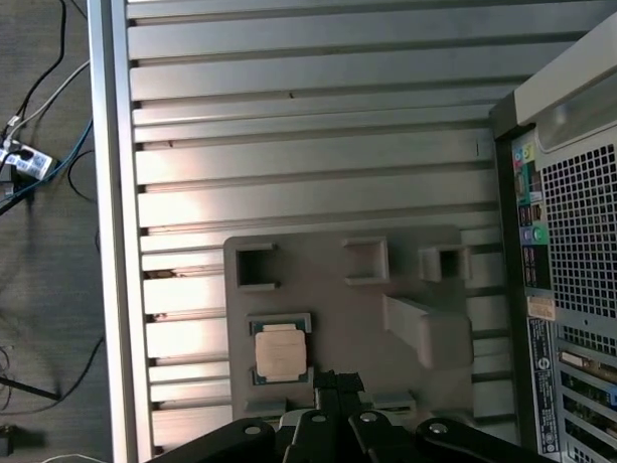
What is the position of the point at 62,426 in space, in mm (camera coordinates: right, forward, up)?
(-723, 1158, -574)

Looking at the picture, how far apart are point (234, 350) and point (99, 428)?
1.082m

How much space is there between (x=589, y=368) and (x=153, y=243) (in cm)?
37.7

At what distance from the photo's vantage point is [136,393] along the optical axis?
1.170 feet

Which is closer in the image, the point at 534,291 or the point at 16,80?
the point at 534,291

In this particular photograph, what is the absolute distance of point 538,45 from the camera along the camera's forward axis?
0.380 meters

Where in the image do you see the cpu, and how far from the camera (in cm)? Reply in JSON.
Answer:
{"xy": [278, 351], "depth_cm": 34.0}

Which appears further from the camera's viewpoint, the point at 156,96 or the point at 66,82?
the point at 66,82

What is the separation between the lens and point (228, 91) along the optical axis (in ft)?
1.228

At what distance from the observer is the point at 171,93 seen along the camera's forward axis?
1.224 feet

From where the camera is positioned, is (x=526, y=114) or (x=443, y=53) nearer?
(x=526, y=114)

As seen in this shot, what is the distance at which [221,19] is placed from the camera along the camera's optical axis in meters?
0.378

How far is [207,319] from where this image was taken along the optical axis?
36.2 centimetres

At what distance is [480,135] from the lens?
1.230 feet

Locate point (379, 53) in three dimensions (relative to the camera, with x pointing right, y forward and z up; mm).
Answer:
(68, 378, 169)

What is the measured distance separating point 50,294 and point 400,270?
118.3cm

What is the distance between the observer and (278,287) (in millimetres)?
358

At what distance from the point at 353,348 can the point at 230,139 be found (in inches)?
8.76
